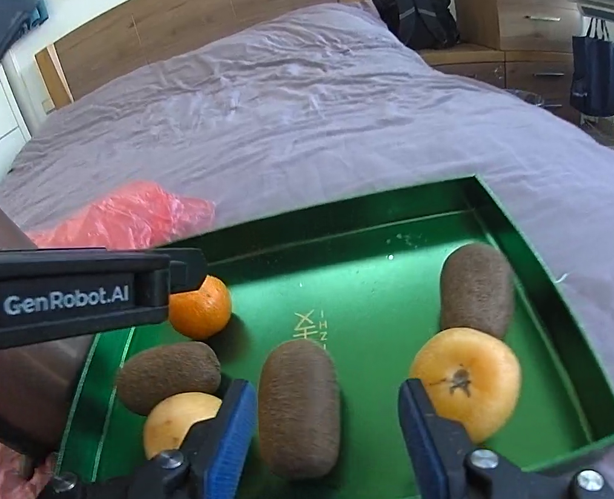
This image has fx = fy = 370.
depth from camera for the surface at (321, 246)
Reply in plain English.
The depth is 11.5 inches.

Is the surface at (361, 327) out past 17 inches from the camera? (Y/N)
N

please estimate depth for the surface at (552, 345)
Reply in plain English.
I'd say 6.7 inches.

